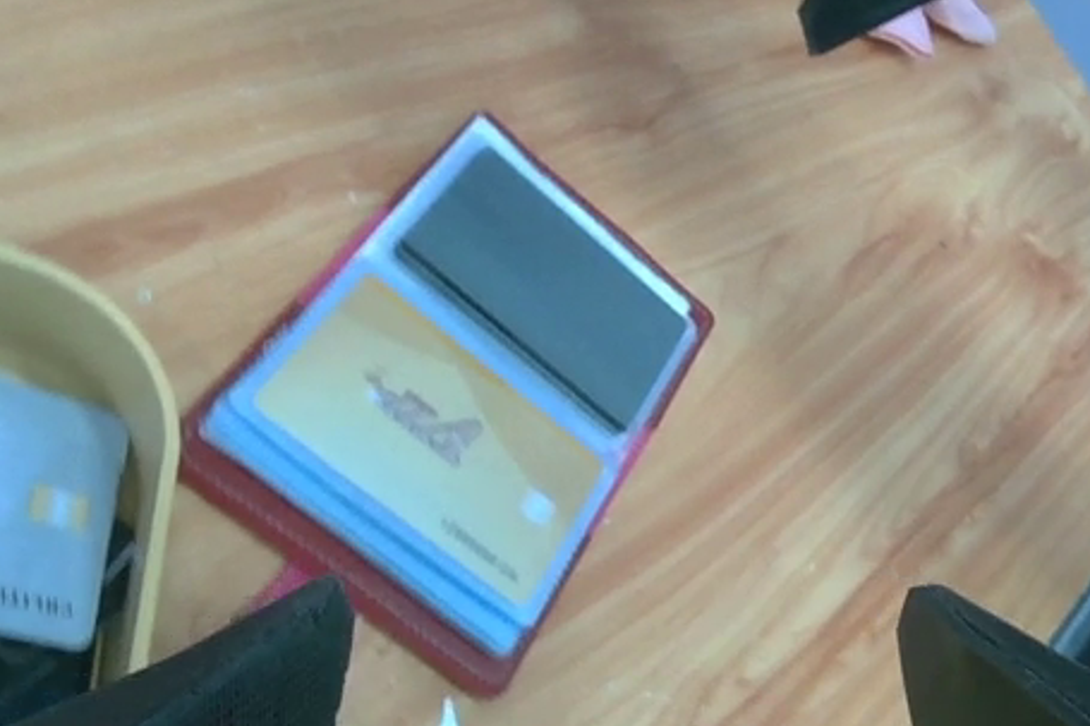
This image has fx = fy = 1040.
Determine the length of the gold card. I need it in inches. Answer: 3.4 inches
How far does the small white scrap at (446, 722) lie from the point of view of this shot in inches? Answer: 10.2 inches
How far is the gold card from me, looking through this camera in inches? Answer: 10.6 inches
